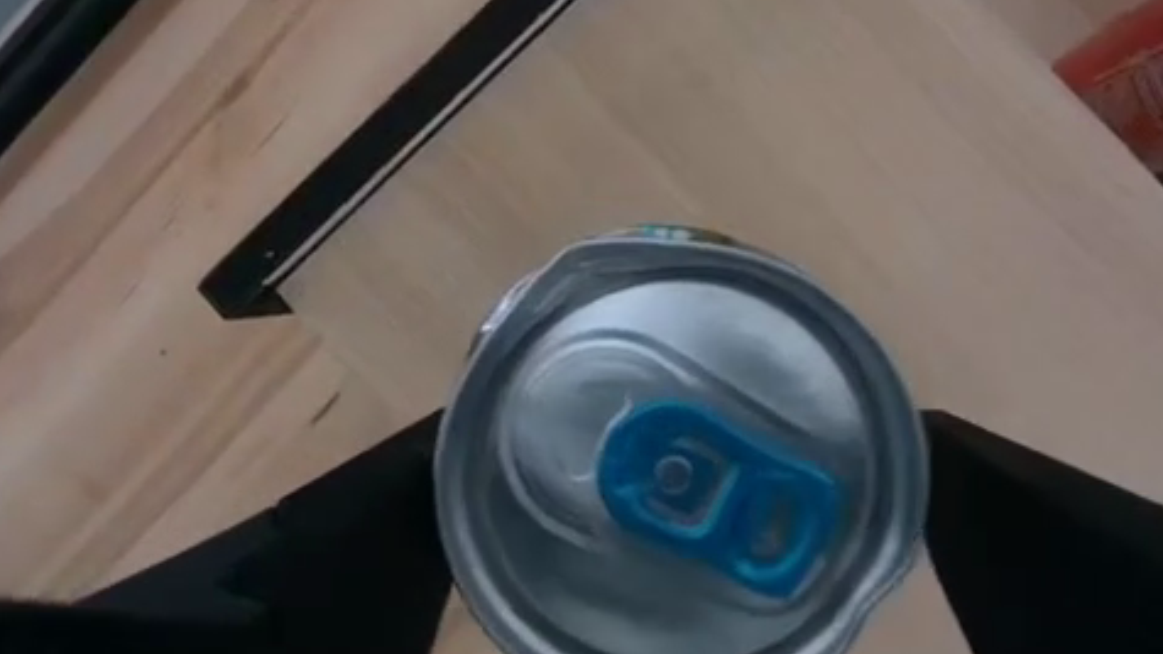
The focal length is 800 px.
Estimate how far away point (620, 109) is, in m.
0.209
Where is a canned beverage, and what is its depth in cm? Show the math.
Pixel: (681, 478)
Endpoints: (481, 332), (863, 622)
Span in the image = √((863 - 481)² + (622 - 332)²) = 480 px
Physical span ≈ 5.6 cm
Depth = focal length · physical span / span in the image = 800 · 5.6 / 480 = 9.3 cm
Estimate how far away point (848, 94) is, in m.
0.207
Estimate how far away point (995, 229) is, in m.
0.206
